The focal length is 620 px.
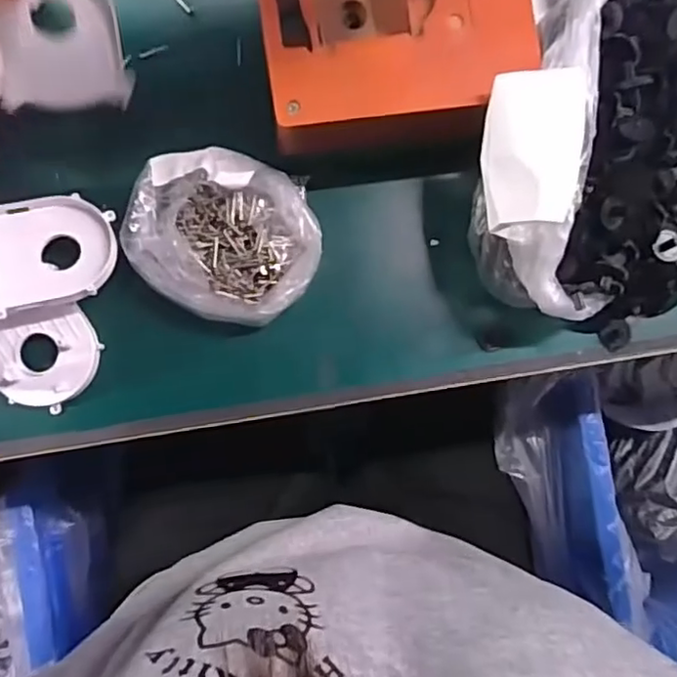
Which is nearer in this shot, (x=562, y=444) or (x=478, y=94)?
(x=478, y=94)

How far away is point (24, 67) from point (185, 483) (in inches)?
14.93

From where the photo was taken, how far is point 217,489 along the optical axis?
569 mm

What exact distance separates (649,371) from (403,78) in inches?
23.03

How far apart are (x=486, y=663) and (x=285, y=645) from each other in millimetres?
94

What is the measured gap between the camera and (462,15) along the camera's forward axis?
0.350m

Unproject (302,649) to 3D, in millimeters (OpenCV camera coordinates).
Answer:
(-16, 137, 270)

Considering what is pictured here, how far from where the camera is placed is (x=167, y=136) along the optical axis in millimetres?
416

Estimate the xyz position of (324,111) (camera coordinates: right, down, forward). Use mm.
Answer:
(-7, -123, 342)

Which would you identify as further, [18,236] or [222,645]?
[18,236]

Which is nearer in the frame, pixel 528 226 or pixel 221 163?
pixel 528 226

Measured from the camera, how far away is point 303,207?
37.8cm

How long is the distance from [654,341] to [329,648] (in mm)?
289

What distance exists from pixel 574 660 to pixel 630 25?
33.6 centimetres

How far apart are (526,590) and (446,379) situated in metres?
0.132

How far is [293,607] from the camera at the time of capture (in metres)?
0.290

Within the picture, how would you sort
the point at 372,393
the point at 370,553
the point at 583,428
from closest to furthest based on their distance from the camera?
the point at 370,553 → the point at 372,393 → the point at 583,428

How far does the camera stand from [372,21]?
38.1 centimetres

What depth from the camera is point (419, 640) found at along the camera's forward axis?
304mm

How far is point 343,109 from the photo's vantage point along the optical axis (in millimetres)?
344

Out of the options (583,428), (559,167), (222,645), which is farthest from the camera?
(583,428)

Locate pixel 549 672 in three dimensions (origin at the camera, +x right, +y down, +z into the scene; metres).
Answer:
(0.092, 0.146, 0.266)

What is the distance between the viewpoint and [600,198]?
358mm
